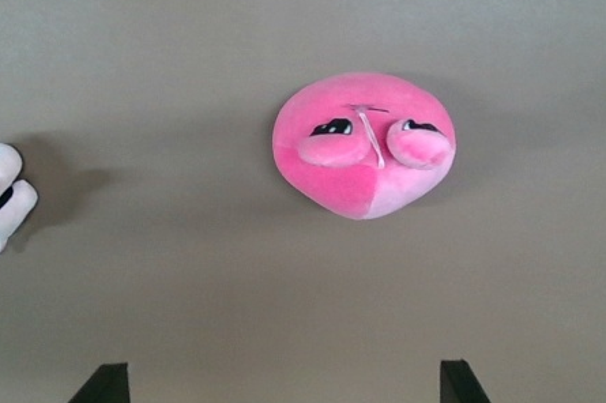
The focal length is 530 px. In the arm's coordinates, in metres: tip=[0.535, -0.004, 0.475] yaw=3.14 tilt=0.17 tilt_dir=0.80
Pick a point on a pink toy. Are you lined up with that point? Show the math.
Pink toy: at (364, 142)
Going straight down, the gripper lands at: (344, 169)
Error right in the picture ≈ 0.016 m
Error up in the picture ≈ 0.022 m
Picture right, in the arm's axes = (cos(yaw), sin(yaw)) = (cos(3.14), sin(3.14)) = (-1.000, 0.002)
Picture up, in the arm's axes = (-sin(yaw), cos(yaw)) = (-0.002, -1.000)
Move = error right × picture right + error up × picture up = 0.016 × (-1.000, 0.002) + 0.022 × (-0.002, -1.000) = (-0.016, -0.022) m
Target = tip + move = (0.535, -0.004) + (-0.016, -0.022) = (0.519, -0.026) m
Distance to move = √((-0.016)² + (-0.022)²) = 0.027 m
Lined up (within 0.02 m)? 0.027 ≥ 0.02, so no
